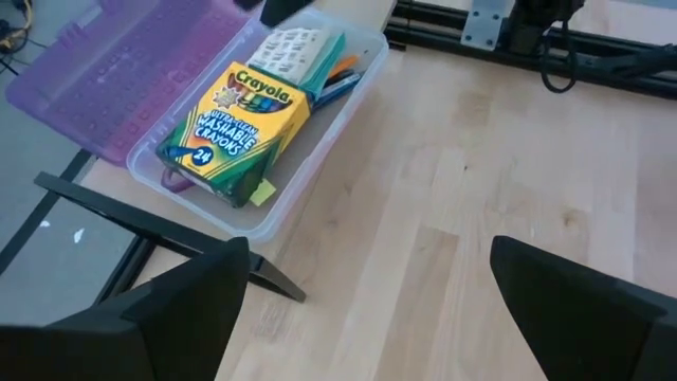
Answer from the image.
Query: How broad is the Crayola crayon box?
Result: 7.6 cm
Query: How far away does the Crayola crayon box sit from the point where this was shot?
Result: 24.7 cm
